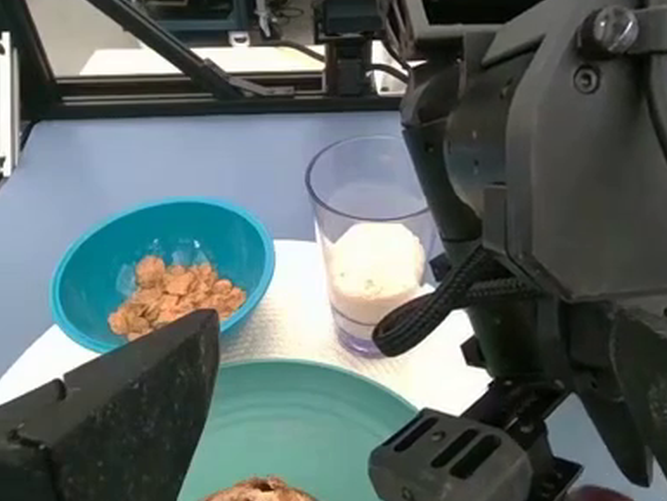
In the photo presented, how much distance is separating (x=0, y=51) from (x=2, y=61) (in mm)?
11

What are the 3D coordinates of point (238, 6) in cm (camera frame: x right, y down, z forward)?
(-49.2, -127.2, 289.3)

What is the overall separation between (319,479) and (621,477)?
189 mm

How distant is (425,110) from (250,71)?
55.8 cm

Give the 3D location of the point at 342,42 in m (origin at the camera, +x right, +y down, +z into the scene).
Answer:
(0.010, -0.233, 0.619)

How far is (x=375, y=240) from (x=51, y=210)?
0.37m

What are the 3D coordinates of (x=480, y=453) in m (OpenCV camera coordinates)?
(0.046, 0.063, 0.174)

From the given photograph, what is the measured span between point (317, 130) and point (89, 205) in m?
0.25

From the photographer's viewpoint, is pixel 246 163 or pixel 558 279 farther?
pixel 246 163

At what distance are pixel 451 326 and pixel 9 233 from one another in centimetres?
40.4

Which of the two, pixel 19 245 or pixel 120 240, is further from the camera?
pixel 19 245

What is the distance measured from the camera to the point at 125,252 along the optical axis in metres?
0.44

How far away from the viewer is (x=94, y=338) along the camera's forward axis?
35.8 cm

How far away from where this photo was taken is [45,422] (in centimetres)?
6.5

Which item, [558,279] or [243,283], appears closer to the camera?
[558,279]

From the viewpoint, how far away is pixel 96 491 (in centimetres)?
6.9

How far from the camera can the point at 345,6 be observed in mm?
554

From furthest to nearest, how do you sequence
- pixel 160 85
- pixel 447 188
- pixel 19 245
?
pixel 160 85 > pixel 19 245 > pixel 447 188

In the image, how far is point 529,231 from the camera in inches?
4.84

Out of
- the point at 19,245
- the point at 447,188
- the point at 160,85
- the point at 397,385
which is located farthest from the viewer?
the point at 160,85

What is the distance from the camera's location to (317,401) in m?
0.37

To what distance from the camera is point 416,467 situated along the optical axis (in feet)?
0.58

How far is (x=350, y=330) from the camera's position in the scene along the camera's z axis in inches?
15.49
